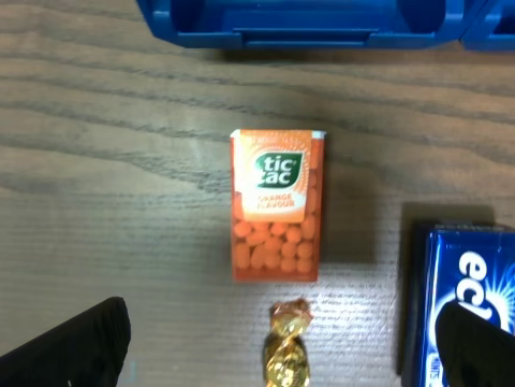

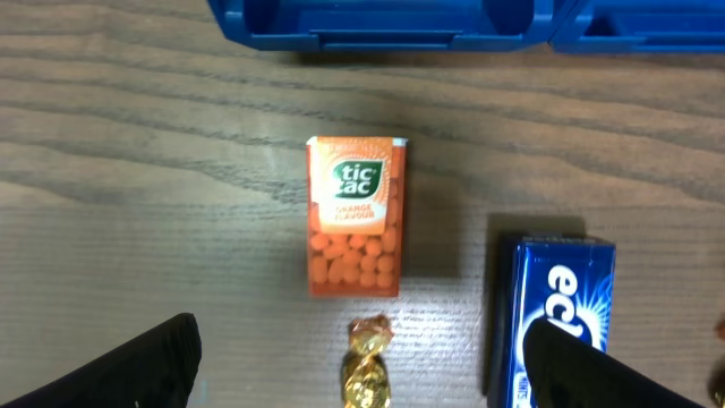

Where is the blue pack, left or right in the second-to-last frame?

Right

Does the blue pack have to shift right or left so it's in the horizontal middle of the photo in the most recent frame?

Left

